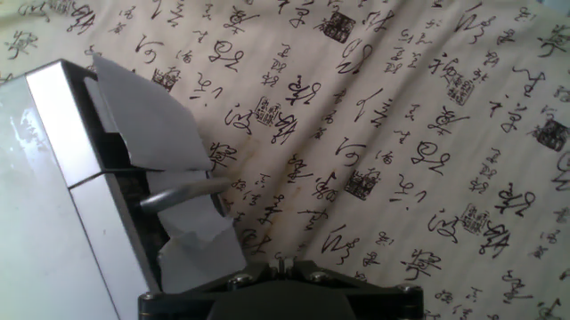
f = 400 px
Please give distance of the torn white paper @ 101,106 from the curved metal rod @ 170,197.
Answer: 77 mm.
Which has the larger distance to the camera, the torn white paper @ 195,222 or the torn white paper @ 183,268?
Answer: The torn white paper @ 195,222.
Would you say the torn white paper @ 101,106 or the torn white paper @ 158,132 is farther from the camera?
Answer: The torn white paper @ 158,132.
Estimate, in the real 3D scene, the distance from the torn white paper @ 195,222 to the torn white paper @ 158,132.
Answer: 81 mm.
